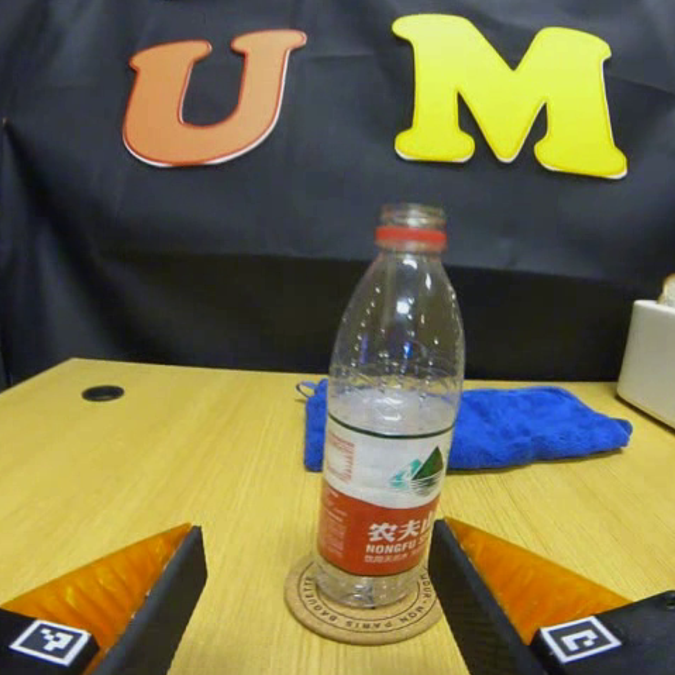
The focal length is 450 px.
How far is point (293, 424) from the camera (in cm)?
44.0
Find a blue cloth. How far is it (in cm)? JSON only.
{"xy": [526, 423], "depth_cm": 37.5}
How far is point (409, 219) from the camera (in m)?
0.167
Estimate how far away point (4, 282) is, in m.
0.640
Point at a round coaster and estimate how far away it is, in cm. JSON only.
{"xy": [388, 624], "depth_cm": 17.4}
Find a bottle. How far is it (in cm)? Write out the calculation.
Position in the image: (400, 338)
Endpoints: (325, 396), (456, 416)
Span in the image = √((456 − 325)² + (416 − 396)²) = 133 px
True span ≈ 5.2 cm
Depth = focal length × true span / span in the image = 450 × 5.2 / 133 = 17.6 cm
